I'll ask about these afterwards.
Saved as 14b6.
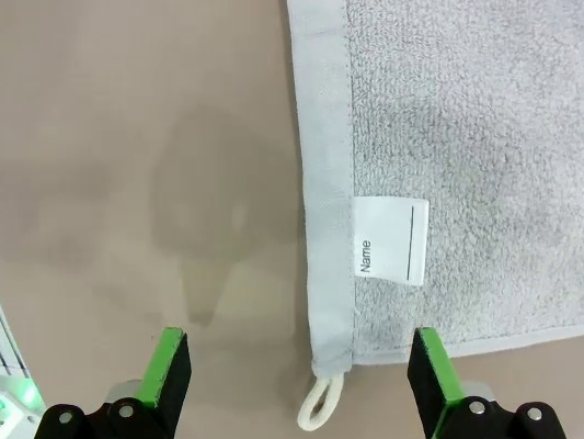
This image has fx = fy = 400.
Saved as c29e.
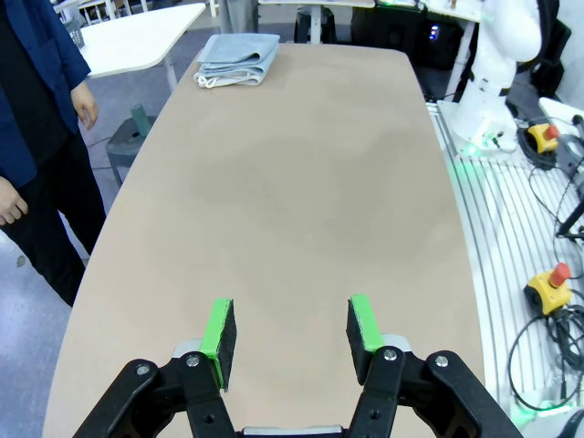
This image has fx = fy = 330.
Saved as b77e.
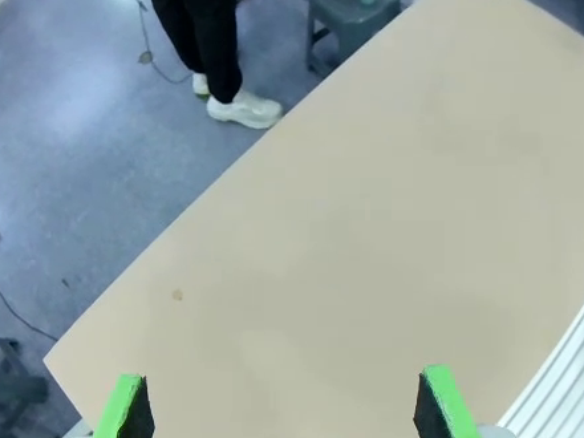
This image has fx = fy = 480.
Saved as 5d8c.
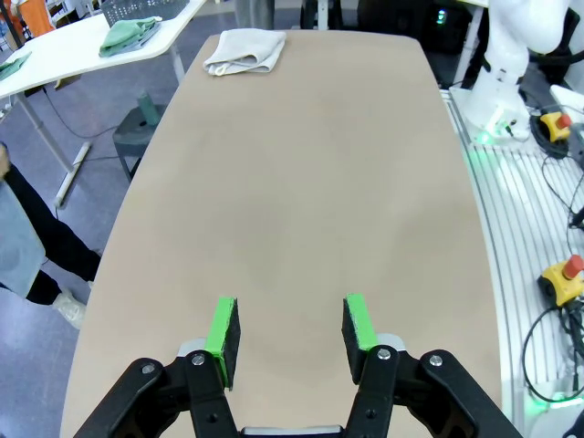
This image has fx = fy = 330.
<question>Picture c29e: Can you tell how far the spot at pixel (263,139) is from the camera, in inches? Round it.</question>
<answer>24 inches.</answer>
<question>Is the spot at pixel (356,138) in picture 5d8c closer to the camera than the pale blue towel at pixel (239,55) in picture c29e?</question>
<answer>Yes.</answer>
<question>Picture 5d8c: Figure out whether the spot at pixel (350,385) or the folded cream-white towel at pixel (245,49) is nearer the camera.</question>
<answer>The spot at pixel (350,385).</answer>
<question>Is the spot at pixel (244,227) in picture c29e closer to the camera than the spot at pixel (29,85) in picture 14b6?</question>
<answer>No.</answer>
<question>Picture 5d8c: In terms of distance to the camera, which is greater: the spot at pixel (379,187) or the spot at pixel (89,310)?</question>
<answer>The spot at pixel (379,187).</answer>
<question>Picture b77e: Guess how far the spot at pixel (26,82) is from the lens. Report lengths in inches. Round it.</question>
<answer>90 inches.</answer>
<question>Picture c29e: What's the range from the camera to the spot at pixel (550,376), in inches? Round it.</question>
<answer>18 inches.</answer>
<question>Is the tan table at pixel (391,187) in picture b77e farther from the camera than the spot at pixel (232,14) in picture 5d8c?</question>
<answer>No.</answer>
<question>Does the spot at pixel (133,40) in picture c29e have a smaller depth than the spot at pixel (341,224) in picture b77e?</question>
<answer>No.</answer>
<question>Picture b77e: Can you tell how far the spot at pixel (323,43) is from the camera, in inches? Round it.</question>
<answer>80 inches.</answer>
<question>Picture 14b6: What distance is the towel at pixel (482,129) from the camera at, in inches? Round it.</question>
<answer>5 inches.</answer>
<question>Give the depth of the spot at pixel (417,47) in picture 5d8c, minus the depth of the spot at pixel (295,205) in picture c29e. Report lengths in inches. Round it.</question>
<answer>9 inches.</answer>
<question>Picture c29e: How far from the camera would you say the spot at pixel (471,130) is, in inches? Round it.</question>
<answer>30 inches.</answer>
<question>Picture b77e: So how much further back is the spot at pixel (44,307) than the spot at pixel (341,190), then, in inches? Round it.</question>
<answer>38 inches.</answer>
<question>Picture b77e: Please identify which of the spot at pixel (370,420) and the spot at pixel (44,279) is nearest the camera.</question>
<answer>The spot at pixel (370,420).</answer>
